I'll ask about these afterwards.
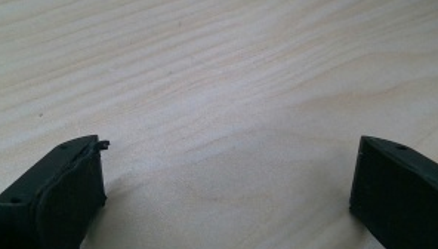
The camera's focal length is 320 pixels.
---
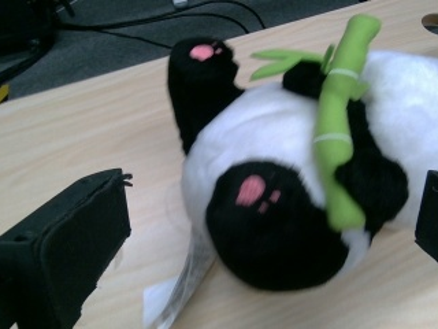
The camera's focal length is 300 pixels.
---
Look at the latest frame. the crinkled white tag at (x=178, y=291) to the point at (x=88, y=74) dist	133 centimetres
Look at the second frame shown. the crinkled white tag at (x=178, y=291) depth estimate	22 centimetres
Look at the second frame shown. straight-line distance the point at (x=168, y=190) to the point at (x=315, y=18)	30 centimetres
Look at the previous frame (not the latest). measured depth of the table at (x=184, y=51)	13 centimetres
